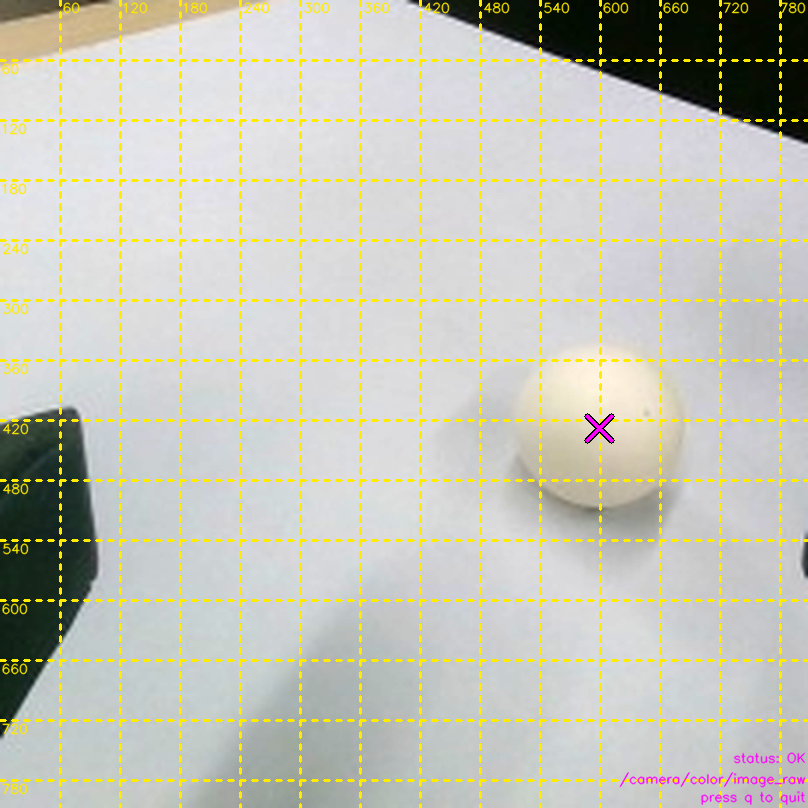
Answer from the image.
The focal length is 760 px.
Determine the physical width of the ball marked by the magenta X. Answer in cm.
Just about 3.8 cm.
